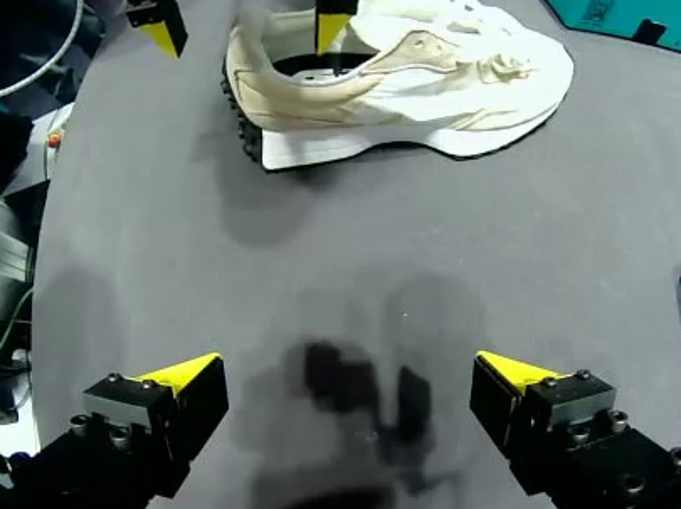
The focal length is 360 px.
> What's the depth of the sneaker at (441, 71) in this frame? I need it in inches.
7.7 inches or so.
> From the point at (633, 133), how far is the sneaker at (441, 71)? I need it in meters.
They're about 0.252 meters apart.
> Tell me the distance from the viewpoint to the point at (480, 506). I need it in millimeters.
Roughly 194 millimeters.
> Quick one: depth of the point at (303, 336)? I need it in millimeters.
Estimated at 239 millimeters.
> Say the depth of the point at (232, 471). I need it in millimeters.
It's roughly 215 millimeters from the lens.
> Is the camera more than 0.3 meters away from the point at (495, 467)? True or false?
False.
